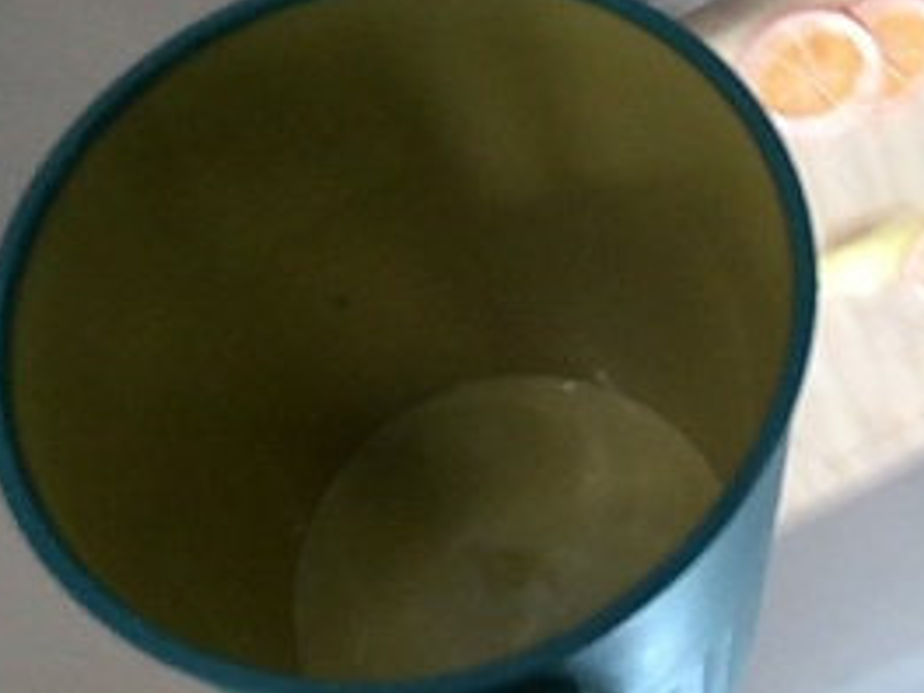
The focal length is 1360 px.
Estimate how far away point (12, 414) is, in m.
0.13
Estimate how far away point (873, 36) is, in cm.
55.1
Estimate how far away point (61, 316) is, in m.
0.14
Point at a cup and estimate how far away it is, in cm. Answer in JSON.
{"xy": [393, 341], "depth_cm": 19.3}
